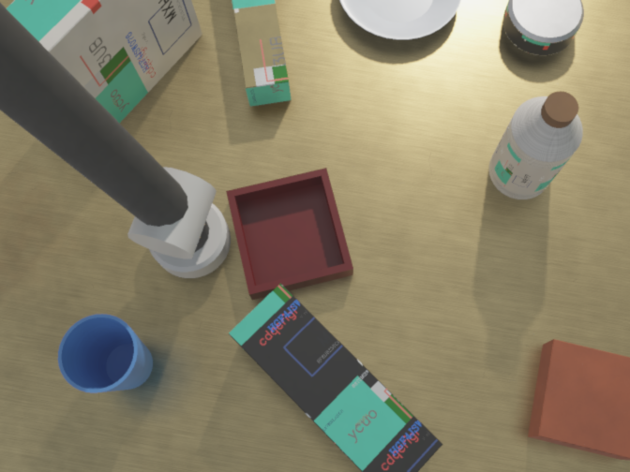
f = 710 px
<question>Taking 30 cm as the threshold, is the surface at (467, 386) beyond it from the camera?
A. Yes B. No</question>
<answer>A</answer>
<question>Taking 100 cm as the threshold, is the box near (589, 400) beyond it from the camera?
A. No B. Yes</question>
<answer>A</answer>
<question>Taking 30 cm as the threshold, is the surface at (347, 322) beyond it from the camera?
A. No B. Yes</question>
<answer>B</answer>
